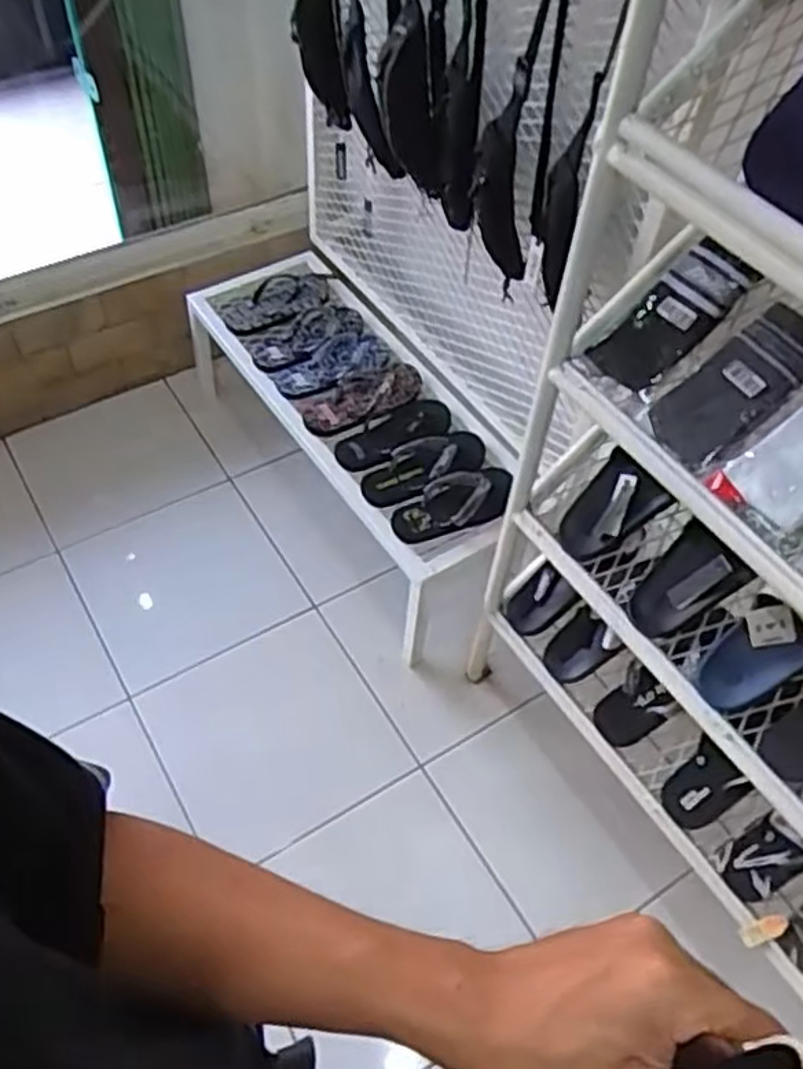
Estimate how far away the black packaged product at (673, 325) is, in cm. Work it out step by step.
Endpoints: (733, 256), (611, 379)
Actual span ≈ 20.2 cm
Apparent span = √((733 − 611)² + (379 − 256)²) = 173 px
Focal length ≈ 850 px
Distance = focal length × actual span / apparent span = 850 × 20.2 / 173 = 99.2 cm
